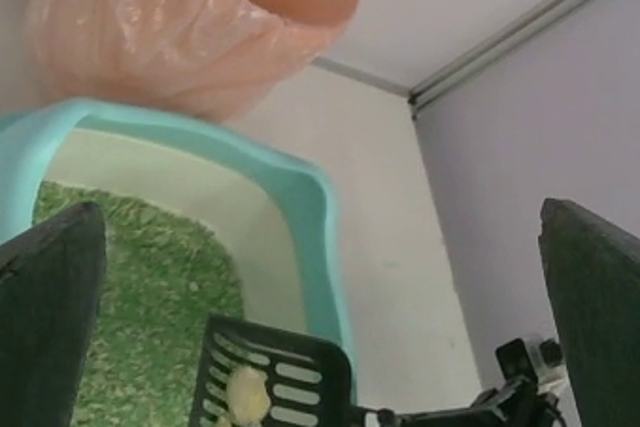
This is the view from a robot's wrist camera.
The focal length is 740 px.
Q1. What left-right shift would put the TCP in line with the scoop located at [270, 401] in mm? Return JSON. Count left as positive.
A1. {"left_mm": 39}

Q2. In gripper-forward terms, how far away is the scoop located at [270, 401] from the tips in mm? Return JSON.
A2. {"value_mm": 94}

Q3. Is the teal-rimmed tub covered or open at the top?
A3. Open at the top.

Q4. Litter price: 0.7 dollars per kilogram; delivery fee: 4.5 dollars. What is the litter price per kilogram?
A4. The litter price is 0.7 dollars per kilogram.

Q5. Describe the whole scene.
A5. A black slotted scoop holds a pale yellowish lump over a teal-rimmed tub with green, grainy material inside. A container covered in pinkish plastic stands behind the tub, on a pale surface beside a plain wall. Dark gripper fingers show at the left and right edges.

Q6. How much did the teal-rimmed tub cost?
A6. Can't tell from the photo.

